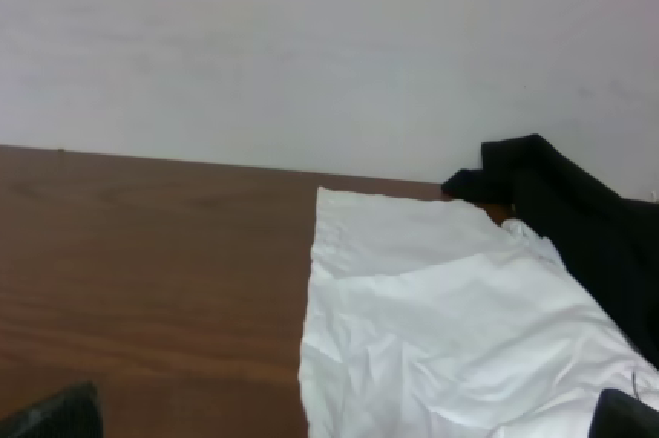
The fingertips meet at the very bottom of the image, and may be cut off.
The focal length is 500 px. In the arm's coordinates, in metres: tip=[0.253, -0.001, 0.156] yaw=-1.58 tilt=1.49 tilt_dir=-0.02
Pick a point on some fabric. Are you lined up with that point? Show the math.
Fabric: at (465, 351)
Where the gripper would land if lowered straight down: below the picture
Offset right in the picture ≈ 0.091 m
Offset up in the picture ≈ 0.207 m
Picture right, in the arm's axes = (cos(yaw), sin(yaw)) = (cos(-1.58), sin(-1.58)) = (-0.009, -1.000)
Picture up, in the arm's axes = (-sin(yaw), cos(yaw)) = (1.000, -0.009)
Move = offset right × picture right + offset up × picture up = 0.091 × (-0.009, -1.000) + 0.207 × (1.000, -0.009) = (0.206, -0.093) m
Target = tip + move = (0.253, -0.001) + (0.206, -0.093) = (0.459, -0.094) m
Distance to move = √(0.206² + (-0.093)²) = 0.226 m
Lined up (within 0.02 m)? 0.226 ≥ 0.02, so no
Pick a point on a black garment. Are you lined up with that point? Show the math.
Black garment: at (638, 248)
Where the gripper would land if lowered straight down: below the picture
Offset right in the picture ≈ 0.252 m
Offset up in the picture ≈ 0.300 m
Picture right, in the arm's axes = (cos(yaw), sin(yaw)) = (cos(-1.58), sin(-1.58)) = (-0.009, -1.000)
Picture up, in the arm's axes = (-sin(yaw), cos(yaw)) = (1.000, -0.009)
Move = offset right × picture right + offset up × picture up = 0.252 × (-0.009, -1.000) + 0.300 × (1.000, -0.009) = (0.298, -0.255) m
Target = tip + move = (0.253, -0.001) + (0.298, -0.255) = (0.551, -0.256) m
Distance to move = √(0.298² + (-0.255)²) = 0.392 m
Lined up (within 0.02 m)? 0.392 ≥ 0.02, so no
